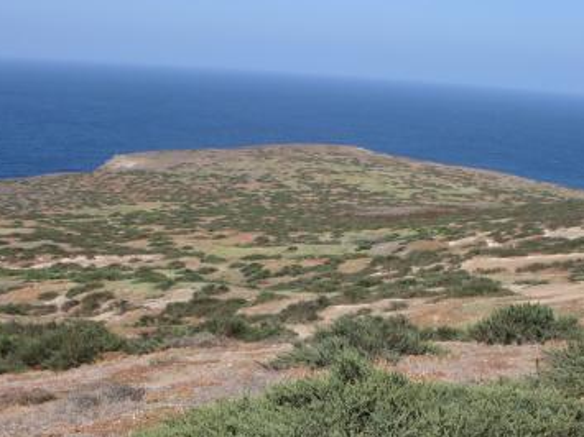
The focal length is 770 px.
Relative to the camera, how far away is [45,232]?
173ft

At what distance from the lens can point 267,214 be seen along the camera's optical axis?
6138 cm

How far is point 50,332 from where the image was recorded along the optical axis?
20090 millimetres

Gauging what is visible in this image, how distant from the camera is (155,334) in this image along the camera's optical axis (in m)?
22.2

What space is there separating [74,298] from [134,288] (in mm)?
2461

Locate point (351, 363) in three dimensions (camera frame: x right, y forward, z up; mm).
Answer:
(739, 9486, -1820)

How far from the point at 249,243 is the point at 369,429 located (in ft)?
127

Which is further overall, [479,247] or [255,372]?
[479,247]

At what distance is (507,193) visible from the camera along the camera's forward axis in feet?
253

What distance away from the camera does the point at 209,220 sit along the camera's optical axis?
5832 cm

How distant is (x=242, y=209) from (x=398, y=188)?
1959 cm

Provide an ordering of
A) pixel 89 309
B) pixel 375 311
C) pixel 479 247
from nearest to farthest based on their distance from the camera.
pixel 375 311 → pixel 89 309 → pixel 479 247

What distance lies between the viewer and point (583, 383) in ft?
35.3

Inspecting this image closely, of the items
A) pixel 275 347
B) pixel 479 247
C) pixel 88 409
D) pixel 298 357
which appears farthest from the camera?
pixel 479 247

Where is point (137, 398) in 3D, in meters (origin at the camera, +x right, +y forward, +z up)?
(-2.59, 12.78, -3.03)

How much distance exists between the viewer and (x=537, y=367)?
487 inches

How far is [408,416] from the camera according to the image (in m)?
8.36

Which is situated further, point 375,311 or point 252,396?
point 375,311

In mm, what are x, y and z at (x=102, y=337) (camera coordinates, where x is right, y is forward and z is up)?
(-4879, 19822, -3098)

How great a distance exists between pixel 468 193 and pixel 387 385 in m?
68.8

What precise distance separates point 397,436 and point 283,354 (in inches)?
308

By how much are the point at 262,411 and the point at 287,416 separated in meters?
0.38

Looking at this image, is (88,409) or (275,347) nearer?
(88,409)
